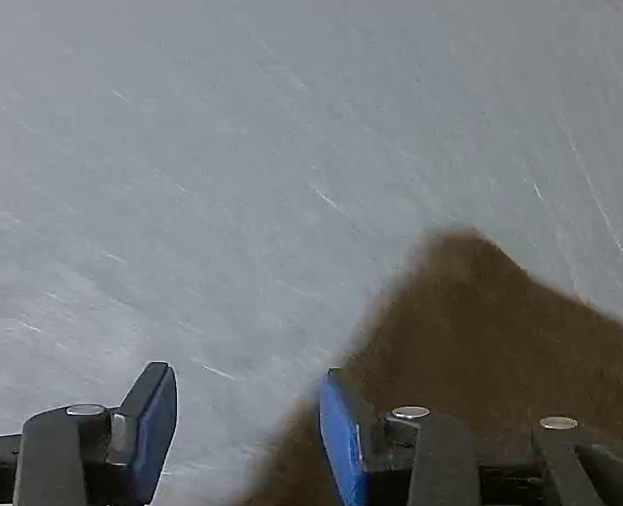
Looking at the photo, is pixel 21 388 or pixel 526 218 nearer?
pixel 21 388

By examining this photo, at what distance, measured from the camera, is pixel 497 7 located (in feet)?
1.356

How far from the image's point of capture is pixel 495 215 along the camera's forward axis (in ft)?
0.981

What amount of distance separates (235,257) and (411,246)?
0.077 meters

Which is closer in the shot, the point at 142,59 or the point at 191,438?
the point at 191,438

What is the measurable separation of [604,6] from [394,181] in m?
0.232

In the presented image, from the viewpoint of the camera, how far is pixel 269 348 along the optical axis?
262 mm

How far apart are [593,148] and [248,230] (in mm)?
180

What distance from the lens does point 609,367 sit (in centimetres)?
23.0

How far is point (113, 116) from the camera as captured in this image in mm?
358

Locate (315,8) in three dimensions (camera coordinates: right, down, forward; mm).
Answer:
(5, -159, 419)

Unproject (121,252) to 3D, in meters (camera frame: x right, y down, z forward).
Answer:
(-0.086, 0.000, 0.296)

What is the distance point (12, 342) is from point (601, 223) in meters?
0.268

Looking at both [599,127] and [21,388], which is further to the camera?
[599,127]

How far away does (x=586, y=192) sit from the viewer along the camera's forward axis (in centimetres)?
30.2

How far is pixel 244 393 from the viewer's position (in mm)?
250

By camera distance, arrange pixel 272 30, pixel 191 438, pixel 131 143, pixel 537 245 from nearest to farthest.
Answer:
pixel 191 438 → pixel 537 245 → pixel 131 143 → pixel 272 30

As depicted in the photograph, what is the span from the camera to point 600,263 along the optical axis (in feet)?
0.906

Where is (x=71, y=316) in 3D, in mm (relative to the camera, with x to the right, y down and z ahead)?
(-102, 28, 274)

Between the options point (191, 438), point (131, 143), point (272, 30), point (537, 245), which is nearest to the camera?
point (191, 438)

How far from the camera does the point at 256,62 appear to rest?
1.260ft

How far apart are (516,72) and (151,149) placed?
210 millimetres

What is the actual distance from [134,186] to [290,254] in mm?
90
